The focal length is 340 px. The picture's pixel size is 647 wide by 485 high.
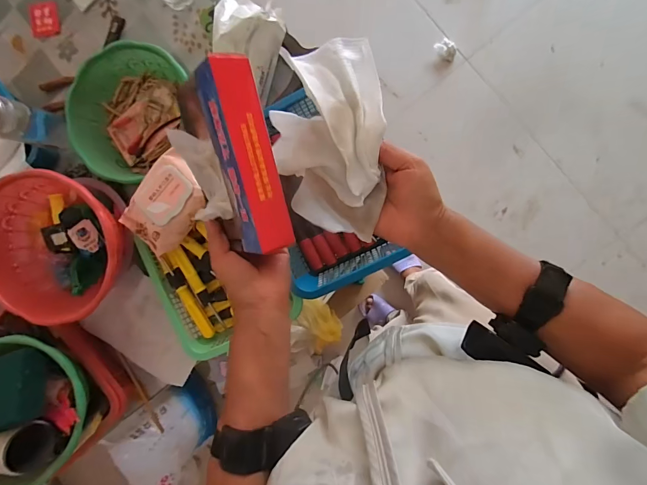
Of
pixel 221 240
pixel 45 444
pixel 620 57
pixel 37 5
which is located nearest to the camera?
pixel 221 240

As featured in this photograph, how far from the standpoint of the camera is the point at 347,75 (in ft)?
1.063

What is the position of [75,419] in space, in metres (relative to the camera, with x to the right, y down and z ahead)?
(-0.379, 0.271, 0.518)

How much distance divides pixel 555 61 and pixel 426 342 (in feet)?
4.442

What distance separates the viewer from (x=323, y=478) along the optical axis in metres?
0.237

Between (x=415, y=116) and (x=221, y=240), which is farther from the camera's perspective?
(x=415, y=116)

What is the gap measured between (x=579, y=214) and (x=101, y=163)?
1406 millimetres

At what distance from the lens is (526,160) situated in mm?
1232

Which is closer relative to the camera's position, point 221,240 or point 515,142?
point 221,240

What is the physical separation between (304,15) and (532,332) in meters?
1.620

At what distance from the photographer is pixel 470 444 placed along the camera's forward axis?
0.666 feet

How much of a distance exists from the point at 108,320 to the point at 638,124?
1.662 m

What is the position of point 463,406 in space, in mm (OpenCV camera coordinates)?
(95, 112, 231)

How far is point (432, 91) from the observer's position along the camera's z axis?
127.4cm

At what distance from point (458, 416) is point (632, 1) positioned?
164.8 cm

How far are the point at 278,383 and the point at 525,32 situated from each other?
4.894 feet

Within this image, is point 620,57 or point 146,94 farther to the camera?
point 620,57

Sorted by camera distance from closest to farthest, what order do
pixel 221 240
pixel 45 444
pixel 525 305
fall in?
pixel 525 305 < pixel 221 240 < pixel 45 444

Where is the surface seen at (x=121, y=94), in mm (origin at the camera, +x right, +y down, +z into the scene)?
(-367, -268, 614)

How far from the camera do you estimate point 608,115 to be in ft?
3.858

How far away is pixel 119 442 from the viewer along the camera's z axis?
98.3cm

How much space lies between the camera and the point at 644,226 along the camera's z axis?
1.150 metres

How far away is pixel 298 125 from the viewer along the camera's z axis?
1.109 ft
